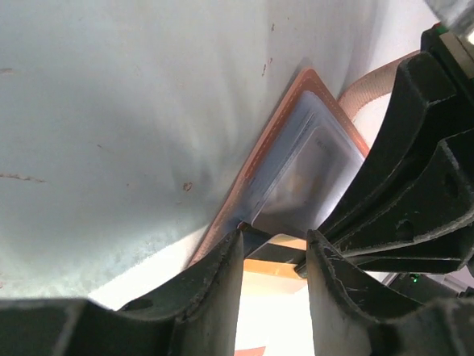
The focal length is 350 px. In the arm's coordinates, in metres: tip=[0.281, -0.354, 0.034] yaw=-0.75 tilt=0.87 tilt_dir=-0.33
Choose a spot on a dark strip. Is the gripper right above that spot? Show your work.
Dark strip: at (271, 248)
Going straight down, the gripper lands at: (253, 224)
Offset right in the picture ~ 0.004 m
Offset up in the picture ~ -0.013 m
Picture right, in the arm's axes = (cos(yaw), sin(yaw)) = (cos(-0.75), sin(-0.75)) = (0.732, -0.682)
Picture up, in the arm's axes = (-sin(yaw), cos(yaw)) = (0.682, 0.732)
Move = offset right * picture right + offset up * picture up = 0.004 * (0.732, -0.682) + (-0.013) * (0.682, 0.732) = (-0.006, -0.012) m
Target = tip + move = (0.281, -0.354) + (-0.006, -0.012) = (0.275, -0.366) m
Distance to move = sqrt((-0.006)**2 + (-0.012)**2) = 0.013 m
Lined up (within 0.02 m)? 0.013 < 0.02, so yes
